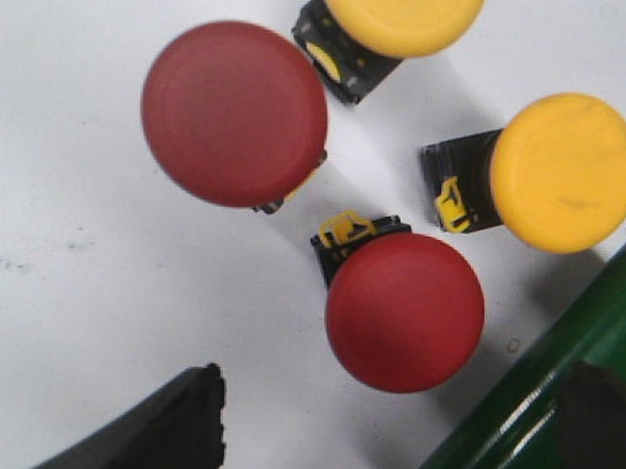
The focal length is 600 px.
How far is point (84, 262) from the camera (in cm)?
19.5
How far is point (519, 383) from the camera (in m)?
0.16
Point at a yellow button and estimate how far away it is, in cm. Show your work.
Pixel: (565, 165)
Endpoints: (509, 228), (621, 117)
Size in pixels = √((621 − 509)² + (228 − 117)²) = 158 px
Actual size ≈ 3.8 cm
Distance from the camera = focal length × actual size / size in pixels = 600 × 3.8 / 158 = 14.4 cm
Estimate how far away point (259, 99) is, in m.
0.13
